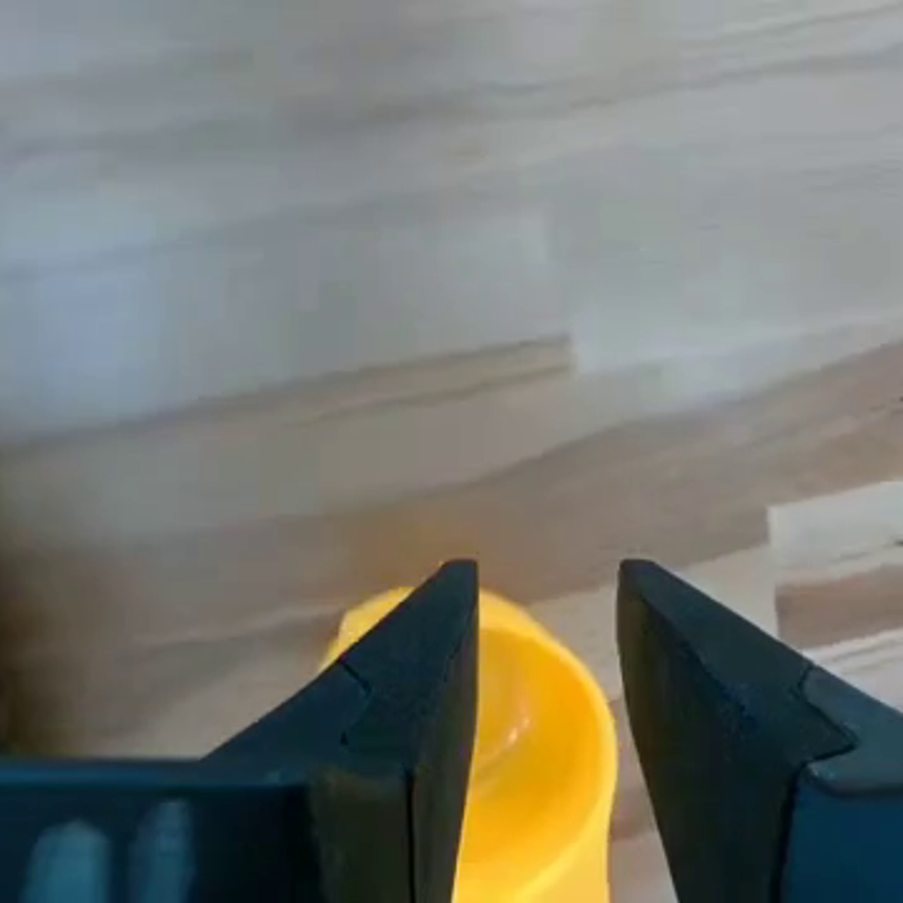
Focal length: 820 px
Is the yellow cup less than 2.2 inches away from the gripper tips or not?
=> No
